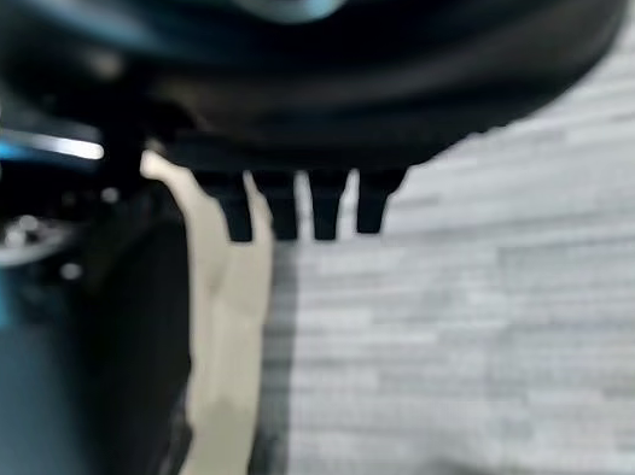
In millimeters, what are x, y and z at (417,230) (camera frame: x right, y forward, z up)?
(187, 686, 13)

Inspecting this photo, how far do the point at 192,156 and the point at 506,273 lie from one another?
632 mm

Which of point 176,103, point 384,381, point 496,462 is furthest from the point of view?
point 384,381

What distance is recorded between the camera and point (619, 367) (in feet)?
1.646

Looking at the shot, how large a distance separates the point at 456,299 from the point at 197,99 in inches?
24.63

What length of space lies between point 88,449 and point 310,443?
61.2 centimetres

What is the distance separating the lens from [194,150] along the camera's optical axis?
0.070 metres

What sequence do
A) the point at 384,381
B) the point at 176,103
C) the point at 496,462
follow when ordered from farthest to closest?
the point at 384,381, the point at 496,462, the point at 176,103

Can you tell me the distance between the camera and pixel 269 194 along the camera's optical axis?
114mm

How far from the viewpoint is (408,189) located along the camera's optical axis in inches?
28.69

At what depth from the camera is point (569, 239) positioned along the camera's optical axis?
0.588m

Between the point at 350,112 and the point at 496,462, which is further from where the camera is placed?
the point at 496,462

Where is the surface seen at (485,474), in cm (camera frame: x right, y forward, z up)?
(23.5, 50.7, -33.2)

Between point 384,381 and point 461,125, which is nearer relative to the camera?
point 461,125

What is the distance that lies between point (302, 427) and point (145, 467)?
0.595 meters

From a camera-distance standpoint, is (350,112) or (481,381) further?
(481,381)

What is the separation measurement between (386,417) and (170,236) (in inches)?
23.47

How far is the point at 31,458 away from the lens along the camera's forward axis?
6.8cm

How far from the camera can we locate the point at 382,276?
673mm

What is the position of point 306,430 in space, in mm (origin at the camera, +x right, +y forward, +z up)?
(-20, 612, -325)

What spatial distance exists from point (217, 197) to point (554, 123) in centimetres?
75.4

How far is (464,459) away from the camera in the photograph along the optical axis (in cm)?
52.3

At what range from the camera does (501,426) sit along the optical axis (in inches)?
20.57
